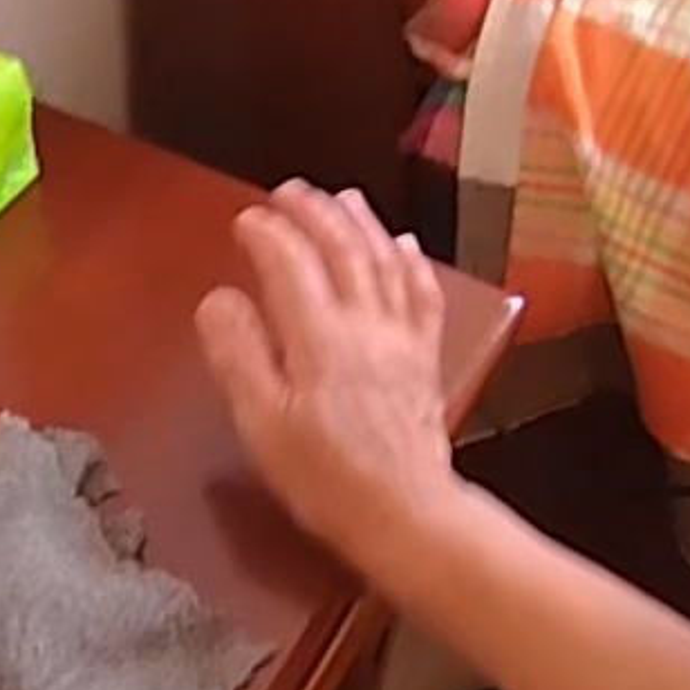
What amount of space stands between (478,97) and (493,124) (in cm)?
1.7

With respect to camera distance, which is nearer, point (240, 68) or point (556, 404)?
point (556, 404)

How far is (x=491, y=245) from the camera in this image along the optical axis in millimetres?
724

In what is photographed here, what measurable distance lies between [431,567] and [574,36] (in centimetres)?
35.4

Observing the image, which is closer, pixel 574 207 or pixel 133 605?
pixel 133 605

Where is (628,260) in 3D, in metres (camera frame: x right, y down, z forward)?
(0.148, -0.044, 0.689)

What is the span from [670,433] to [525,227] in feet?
0.47

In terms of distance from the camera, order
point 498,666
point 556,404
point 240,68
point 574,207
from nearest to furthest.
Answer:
point 498,666, point 574,207, point 556,404, point 240,68

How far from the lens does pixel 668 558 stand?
82.1 cm

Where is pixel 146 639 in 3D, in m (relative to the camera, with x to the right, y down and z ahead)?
(-0.073, 0.108, 0.454)

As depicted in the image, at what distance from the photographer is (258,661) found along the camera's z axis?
47.0 cm

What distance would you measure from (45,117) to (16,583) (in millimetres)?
310

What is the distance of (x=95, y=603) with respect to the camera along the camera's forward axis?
0.45 m

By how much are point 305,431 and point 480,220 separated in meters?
0.28

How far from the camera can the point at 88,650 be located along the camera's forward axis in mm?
445

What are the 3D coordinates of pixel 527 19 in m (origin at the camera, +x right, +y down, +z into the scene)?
(0.095, -0.171, 0.691)

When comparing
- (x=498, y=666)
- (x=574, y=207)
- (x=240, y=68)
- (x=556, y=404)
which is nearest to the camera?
(x=498, y=666)

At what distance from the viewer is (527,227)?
28.01 inches

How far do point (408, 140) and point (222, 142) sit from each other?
0.38m

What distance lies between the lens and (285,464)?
1.535ft

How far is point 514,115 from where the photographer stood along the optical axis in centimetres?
69.3

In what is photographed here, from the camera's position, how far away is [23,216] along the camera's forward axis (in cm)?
63.7
